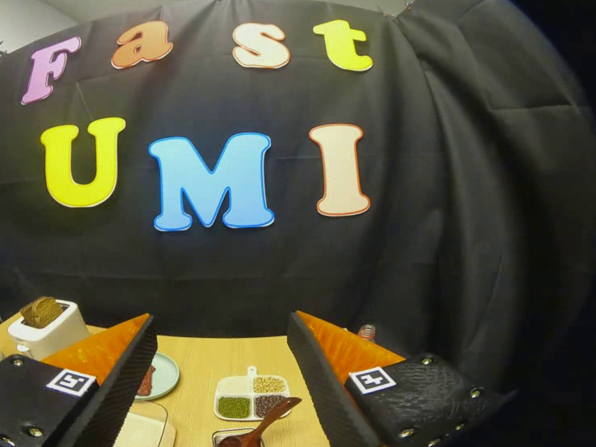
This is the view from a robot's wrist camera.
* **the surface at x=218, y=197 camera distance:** 0.672 m.
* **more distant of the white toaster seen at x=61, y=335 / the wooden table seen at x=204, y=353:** The wooden table.
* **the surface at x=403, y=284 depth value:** 0.775 m.
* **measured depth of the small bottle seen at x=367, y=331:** 0.414 m.
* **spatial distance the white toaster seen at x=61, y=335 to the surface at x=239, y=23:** 1.181 m.
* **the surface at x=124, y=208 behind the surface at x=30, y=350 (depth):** 0.345 m.
